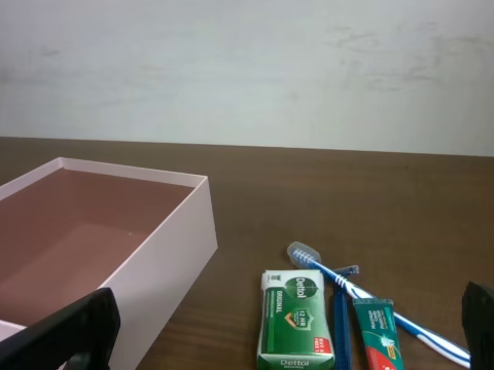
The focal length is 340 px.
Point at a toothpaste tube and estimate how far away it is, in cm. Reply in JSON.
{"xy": [374, 308], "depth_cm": 28.1}
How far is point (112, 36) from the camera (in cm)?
58.1
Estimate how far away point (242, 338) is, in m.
0.278
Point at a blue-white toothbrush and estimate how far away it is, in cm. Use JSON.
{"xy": [305, 257], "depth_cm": 33.3}
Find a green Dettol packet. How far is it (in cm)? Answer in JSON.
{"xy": [295, 347], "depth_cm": 23.7}
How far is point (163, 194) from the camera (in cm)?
36.1
